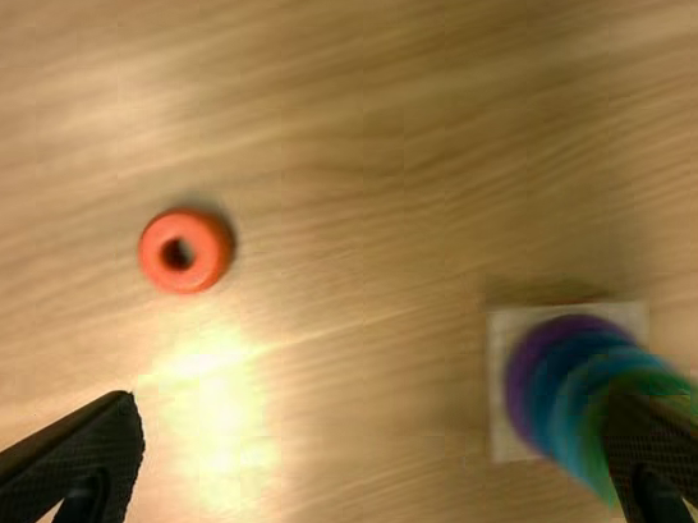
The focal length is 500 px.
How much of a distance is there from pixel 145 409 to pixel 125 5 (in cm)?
20.7

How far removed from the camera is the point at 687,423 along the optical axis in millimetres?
70

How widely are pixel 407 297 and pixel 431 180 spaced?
0.064 meters

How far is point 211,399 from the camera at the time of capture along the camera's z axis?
0.272m

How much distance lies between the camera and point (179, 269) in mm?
247

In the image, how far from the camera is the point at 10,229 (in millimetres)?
256

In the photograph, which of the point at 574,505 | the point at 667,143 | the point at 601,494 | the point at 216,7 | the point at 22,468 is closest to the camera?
the point at 22,468

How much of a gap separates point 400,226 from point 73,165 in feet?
0.555

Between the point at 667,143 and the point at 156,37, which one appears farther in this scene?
the point at 667,143

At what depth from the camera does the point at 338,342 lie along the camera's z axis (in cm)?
27.2

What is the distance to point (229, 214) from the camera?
26.0 cm

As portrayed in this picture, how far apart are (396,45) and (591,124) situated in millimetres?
114

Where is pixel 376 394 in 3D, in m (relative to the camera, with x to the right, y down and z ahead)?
(0.015, 0.073, 0.276)

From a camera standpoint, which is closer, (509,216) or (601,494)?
(601,494)

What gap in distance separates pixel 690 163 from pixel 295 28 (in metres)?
0.229

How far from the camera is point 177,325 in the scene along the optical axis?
0.266 metres

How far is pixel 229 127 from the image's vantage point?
0.255 m

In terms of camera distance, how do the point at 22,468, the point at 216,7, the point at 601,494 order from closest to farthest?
the point at 22,468 → the point at 601,494 → the point at 216,7

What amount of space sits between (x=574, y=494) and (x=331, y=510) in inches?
5.59

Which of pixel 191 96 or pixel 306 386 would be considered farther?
pixel 306 386

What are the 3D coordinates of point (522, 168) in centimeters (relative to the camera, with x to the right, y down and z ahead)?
(9.4, -5.0, 26.5)

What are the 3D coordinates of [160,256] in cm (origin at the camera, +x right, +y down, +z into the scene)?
(-9.0, -0.3, 24.2)

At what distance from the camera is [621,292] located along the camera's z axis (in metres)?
0.277
